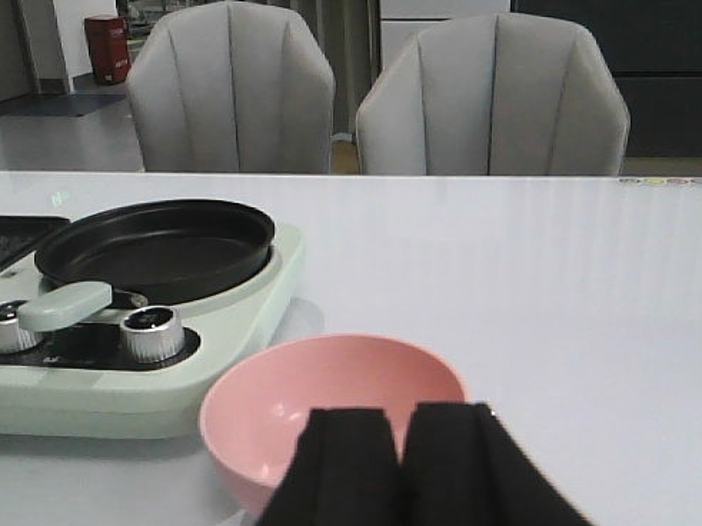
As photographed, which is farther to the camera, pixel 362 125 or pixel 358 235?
pixel 362 125

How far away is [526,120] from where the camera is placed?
1.282 m

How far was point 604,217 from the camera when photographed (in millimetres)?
735

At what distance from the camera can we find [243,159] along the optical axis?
6.028 ft

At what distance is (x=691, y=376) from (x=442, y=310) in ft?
0.609

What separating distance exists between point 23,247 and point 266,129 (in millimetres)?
1284

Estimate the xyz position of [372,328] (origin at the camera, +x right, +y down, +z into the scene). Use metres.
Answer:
(0.017, 0.050, 0.539)

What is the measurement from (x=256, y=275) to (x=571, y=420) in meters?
0.225

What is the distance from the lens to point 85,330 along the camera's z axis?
42.1 cm

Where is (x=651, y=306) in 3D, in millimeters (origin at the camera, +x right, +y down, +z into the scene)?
(238, 35, 550)

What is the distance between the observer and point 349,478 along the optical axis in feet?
0.298

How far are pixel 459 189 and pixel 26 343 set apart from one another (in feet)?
1.826

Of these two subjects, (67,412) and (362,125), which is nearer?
(67,412)

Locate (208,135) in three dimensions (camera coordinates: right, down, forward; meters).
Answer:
(-0.357, -0.321, 1.790)

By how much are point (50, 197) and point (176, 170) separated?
0.901m

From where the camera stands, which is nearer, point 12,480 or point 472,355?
point 12,480

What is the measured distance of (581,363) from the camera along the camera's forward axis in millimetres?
478

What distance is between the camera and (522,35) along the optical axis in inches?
50.66

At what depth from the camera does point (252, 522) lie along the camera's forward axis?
0.358 metres

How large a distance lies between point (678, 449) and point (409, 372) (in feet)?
0.519

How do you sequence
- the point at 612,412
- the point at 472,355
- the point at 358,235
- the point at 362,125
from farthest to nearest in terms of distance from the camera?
1. the point at 362,125
2. the point at 358,235
3. the point at 472,355
4. the point at 612,412

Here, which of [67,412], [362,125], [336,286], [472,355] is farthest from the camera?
[362,125]

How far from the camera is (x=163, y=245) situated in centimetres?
56.5
